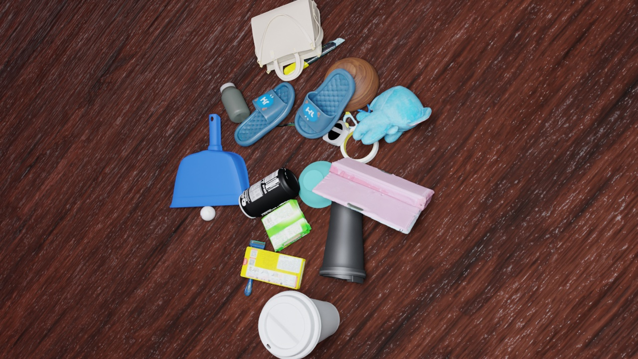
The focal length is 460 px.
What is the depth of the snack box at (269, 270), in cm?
113.3
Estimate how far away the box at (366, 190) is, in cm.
101.6
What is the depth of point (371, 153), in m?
1.123
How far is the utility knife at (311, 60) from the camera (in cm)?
123.5
